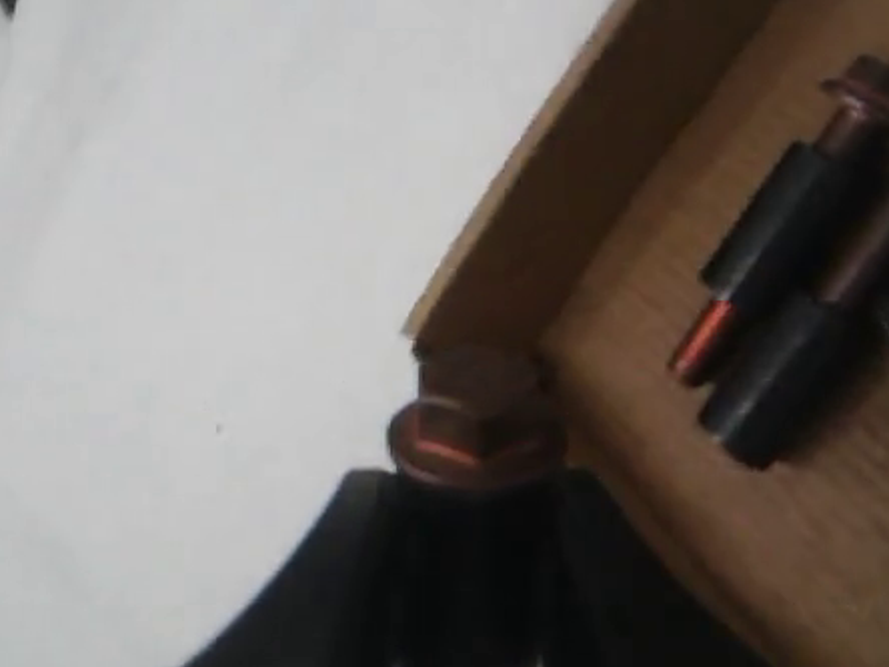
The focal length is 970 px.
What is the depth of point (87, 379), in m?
0.391
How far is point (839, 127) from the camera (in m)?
0.193
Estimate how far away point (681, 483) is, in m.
0.220
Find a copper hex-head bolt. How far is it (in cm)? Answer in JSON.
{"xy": [483, 427], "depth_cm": 10.6}
